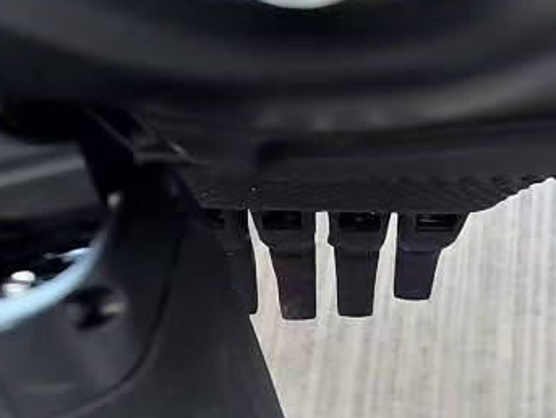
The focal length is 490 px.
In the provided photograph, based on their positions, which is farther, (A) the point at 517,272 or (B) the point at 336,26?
(A) the point at 517,272

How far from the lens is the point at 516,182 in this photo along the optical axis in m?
0.079

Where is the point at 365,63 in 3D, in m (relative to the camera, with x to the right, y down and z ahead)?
(0.010, -0.016, 0.054)

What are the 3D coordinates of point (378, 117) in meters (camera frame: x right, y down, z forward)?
(0.012, -0.011, 0.059)

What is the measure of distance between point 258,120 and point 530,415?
0.616 m

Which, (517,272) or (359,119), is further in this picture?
(517,272)

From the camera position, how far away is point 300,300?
0.157m

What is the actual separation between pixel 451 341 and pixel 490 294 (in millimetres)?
79

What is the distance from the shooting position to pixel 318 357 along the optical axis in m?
0.656

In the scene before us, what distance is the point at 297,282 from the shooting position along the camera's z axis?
0.495 ft

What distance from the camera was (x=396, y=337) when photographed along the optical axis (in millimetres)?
623

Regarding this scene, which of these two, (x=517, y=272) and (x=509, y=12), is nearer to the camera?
(x=509, y=12)

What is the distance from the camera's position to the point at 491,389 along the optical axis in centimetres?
55.7

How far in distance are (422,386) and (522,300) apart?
169 mm

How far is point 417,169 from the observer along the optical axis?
71 millimetres

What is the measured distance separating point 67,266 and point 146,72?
2.3 cm

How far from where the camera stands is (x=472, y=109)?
0.058 metres

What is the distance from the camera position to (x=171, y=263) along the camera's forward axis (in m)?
0.063

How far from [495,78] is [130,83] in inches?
1.59

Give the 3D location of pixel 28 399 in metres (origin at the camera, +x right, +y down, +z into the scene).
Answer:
(-0.026, 0.020, 0.053)

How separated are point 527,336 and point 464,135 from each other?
59.8cm
